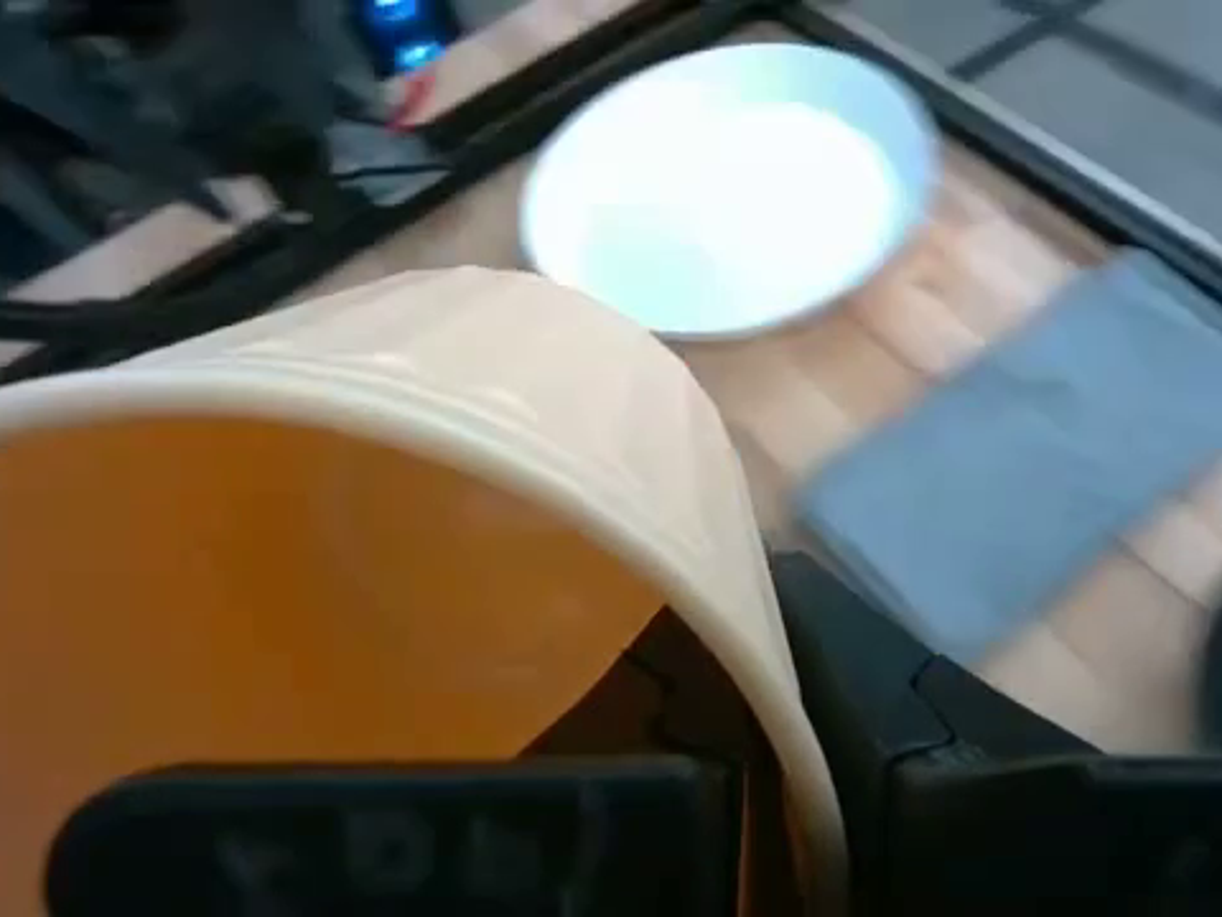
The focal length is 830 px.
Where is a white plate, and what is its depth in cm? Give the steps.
Location: (731, 187)
Opposite edges: (529, 257), (930, 124)
Span in the image = √((930 − 529)² + (257 − 124)²) = 422 px
Actual span ≈ 26.4 cm
Depth = focal length × actual span / span in the image = 830 × 26.4 / 422 = 51.9 cm
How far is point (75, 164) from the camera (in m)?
0.22
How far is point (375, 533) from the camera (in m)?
0.14
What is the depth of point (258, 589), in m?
0.13
